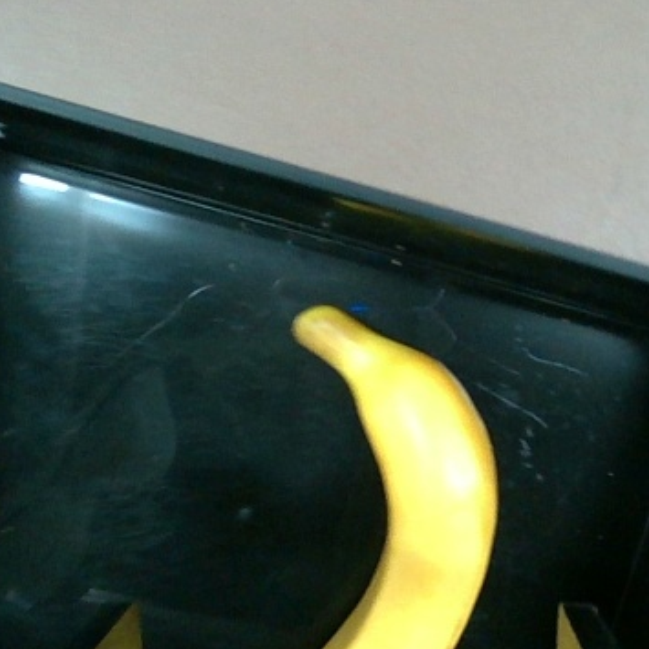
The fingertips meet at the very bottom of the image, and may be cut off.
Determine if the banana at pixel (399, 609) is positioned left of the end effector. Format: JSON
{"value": false}

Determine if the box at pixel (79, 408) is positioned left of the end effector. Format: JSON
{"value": true}

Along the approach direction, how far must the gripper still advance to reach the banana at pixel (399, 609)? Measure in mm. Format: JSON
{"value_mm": 66}

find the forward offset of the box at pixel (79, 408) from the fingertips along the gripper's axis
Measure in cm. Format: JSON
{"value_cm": 10.3}

